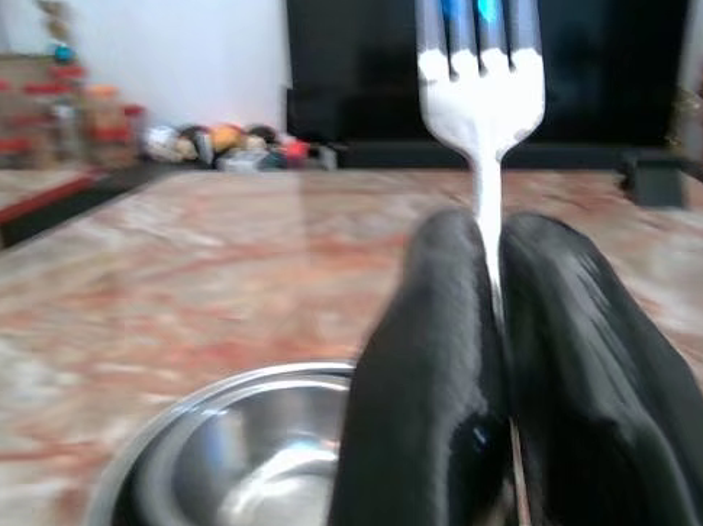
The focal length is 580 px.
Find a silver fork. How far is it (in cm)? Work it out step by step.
Position in the image: (481, 102)
Edge pixels: (428, 126), (541, 117)
Size in pixels = √((541 - 428)² + (126 - 117)²) = 113 px
Real size ≈ 2.3 cm
Distance = focal length × real size / size in pixels = 580 × 2.3 / 113 = 11.8 cm
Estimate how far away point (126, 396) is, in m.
0.39
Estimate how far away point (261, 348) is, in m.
0.44
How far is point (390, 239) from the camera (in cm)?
65.9
